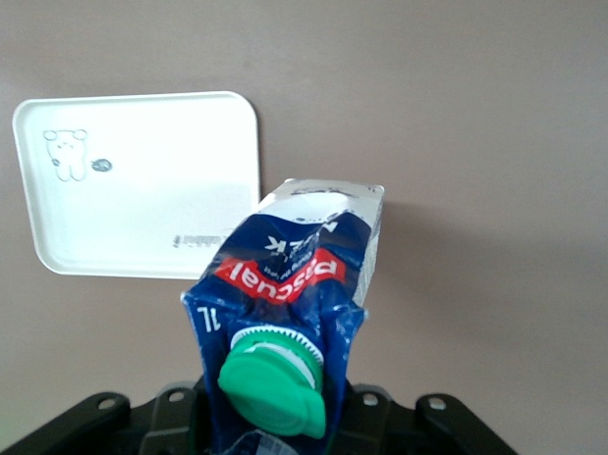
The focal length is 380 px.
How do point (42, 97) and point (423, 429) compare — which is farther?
point (42, 97)

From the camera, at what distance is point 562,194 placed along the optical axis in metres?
0.400

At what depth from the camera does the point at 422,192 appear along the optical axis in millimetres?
421

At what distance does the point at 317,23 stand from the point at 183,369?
1.527ft

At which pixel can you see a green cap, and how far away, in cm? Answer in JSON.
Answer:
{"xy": [271, 379], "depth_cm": 10.7}

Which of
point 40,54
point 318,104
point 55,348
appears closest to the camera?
point 318,104

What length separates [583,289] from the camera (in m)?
0.418

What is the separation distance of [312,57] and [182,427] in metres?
0.392

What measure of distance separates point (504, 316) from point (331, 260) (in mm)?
385

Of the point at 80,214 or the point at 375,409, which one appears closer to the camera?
the point at 375,409

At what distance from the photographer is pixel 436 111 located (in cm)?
40.1

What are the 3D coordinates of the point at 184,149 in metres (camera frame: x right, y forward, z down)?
(-0.142, 0.451, -0.093)

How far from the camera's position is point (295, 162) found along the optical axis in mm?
436

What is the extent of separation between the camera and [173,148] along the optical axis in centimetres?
45.3

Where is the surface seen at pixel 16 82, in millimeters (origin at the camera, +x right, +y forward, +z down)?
(-355, 465, -179)

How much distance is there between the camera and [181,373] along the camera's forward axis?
0.522m

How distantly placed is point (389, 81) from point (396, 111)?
0.103 feet

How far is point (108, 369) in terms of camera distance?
0.539 m
